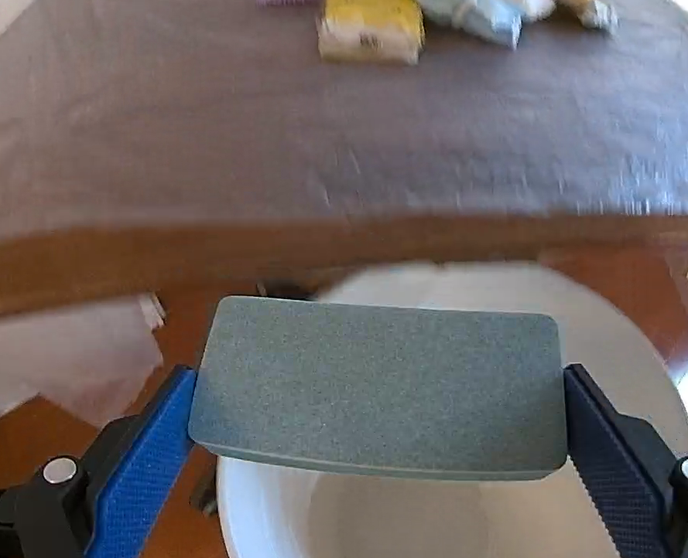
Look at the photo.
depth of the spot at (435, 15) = 25cm
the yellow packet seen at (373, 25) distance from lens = 23cm
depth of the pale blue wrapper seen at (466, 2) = 23cm
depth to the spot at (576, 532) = 30cm
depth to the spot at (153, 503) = 8cm
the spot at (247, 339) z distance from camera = 11cm
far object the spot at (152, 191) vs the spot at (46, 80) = The spot at (46, 80)
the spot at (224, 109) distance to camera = 21cm
